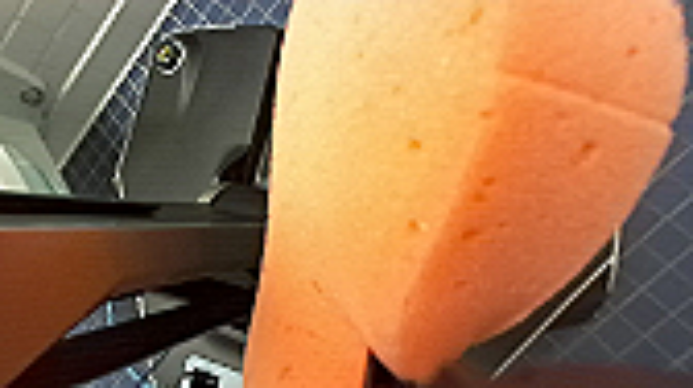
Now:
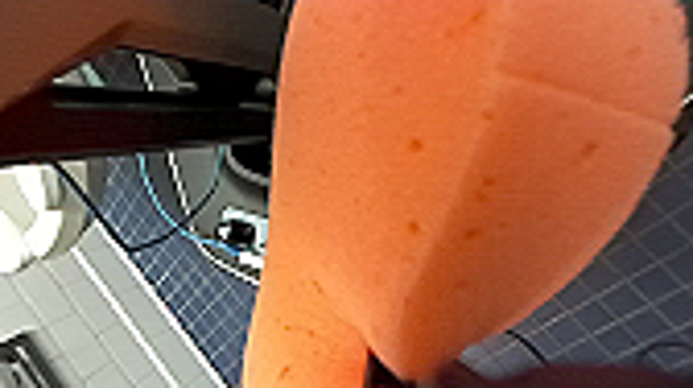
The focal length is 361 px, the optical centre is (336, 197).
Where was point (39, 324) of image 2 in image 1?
out of view
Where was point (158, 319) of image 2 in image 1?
out of view
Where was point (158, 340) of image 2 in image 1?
out of view
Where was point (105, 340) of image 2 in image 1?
out of view
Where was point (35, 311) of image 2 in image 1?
out of view
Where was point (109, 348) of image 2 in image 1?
out of view
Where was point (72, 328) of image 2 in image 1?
out of view
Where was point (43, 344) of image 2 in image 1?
out of view
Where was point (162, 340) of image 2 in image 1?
out of view
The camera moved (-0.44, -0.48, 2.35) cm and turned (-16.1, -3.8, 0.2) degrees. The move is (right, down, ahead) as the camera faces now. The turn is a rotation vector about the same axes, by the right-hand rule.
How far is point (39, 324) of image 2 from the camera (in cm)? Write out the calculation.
Match in image 1: out of view, so can't triangulate
Estimated depth ~ 84.9 cm
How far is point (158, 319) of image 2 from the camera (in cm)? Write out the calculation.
Match in image 1: out of view, so can't triangulate
Estimated depth ~ 103.9 cm
